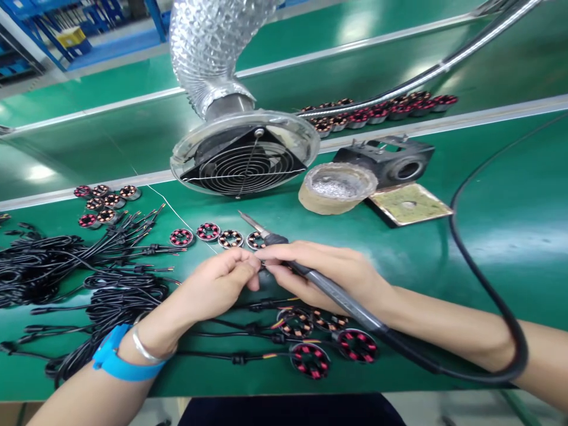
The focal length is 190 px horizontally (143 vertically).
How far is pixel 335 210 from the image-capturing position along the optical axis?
30.3 centimetres

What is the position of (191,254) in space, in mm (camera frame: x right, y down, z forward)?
(-135, 83, 256)

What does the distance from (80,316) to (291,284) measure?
290 millimetres

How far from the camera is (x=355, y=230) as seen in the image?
12.17 inches

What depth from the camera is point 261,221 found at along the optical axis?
297 mm

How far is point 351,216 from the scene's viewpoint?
0.323 metres

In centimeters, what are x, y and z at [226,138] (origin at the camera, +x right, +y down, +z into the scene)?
(-5.7, -10.3, 19.0)

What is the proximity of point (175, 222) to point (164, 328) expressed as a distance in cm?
19.2

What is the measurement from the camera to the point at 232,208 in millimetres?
304

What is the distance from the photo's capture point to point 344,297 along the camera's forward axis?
167 mm

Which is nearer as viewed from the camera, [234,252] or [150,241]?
[234,252]

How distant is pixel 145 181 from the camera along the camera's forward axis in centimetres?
31.4

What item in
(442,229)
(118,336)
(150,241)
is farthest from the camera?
(442,229)

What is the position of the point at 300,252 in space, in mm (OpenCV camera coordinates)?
(13, 44, 175)

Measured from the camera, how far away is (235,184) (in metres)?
0.253

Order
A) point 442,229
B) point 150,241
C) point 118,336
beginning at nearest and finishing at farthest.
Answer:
point 118,336, point 150,241, point 442,229

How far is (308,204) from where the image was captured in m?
0.306

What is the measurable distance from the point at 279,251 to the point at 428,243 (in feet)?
0.693

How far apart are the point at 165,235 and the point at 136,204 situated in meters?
0.122

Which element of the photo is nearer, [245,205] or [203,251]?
[203,251]

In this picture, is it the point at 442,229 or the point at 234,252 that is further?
the point at 442,229

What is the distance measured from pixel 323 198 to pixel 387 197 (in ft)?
0.339

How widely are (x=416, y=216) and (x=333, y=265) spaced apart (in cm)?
19.4
